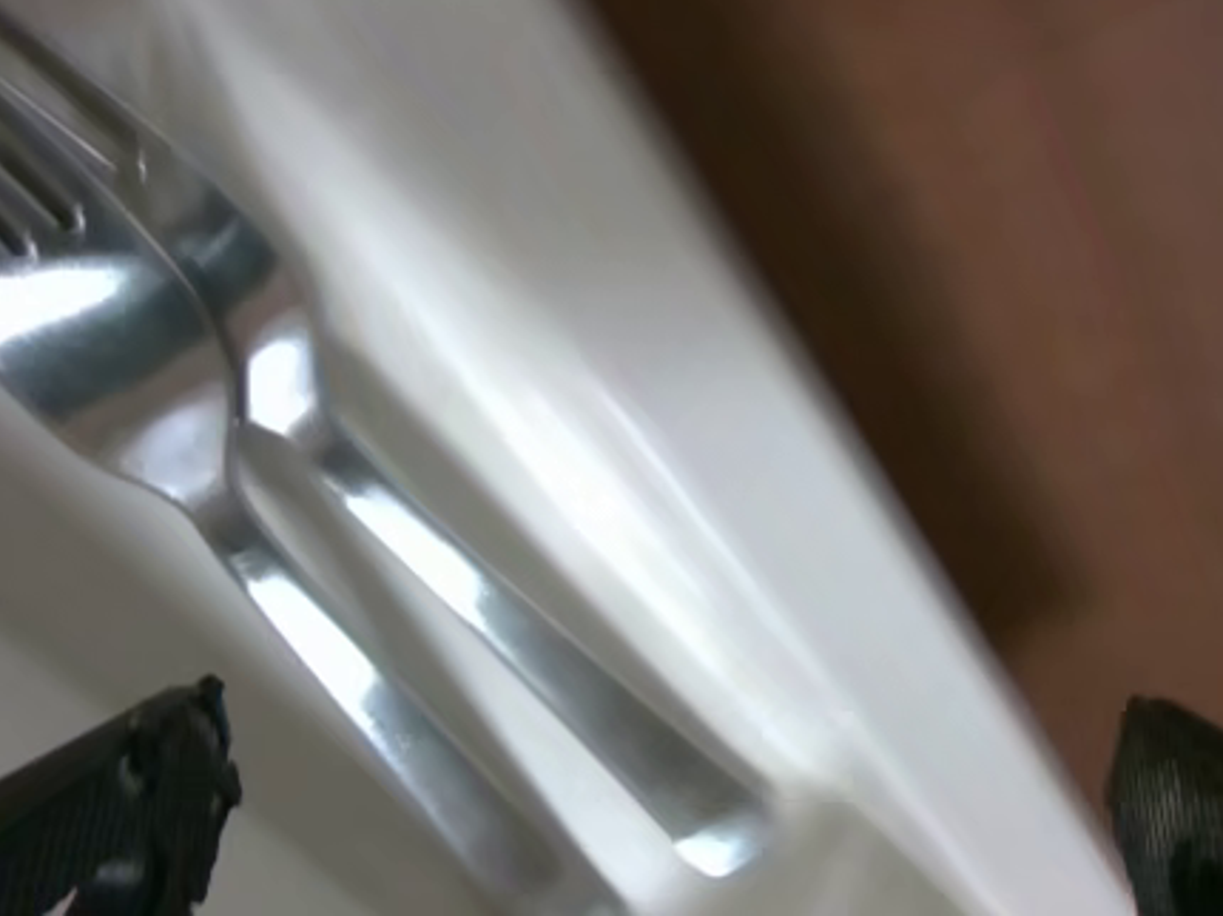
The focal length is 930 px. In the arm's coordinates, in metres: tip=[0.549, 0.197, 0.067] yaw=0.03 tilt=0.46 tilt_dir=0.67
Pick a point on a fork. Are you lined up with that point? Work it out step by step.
Fork: pixel (24, 260)
Where the gripper would land: (522, 552)
Error right in the picture ≈ -0.066 m
Error up in the picture ≈ 0.048 m
Picture right, in the arm's axes = (cos(yaw), sin(yaw)) = (cos(0.03), sin(0.03)) = (1.000, 0.030)
Picture up, in the arm's axes = (-sin(yaw), cos(yaw)) = (-0.030, 1.000)
Move = error right × picture right + error up × picture up = -0.066 × (1.000, 0.030) + 0.048 × (-0.030, 1.000) = (-0.067, 0.046) m
Target = tip + move = (0.549, 0.197) + (-0.067, 0.046) = (0.482, 0.243) m
Distance to move = √((-0.067)² + 0.046²) = 0.081 m
Lined up (within 0.02 m)? 0.081 ≥ 0.02, so no
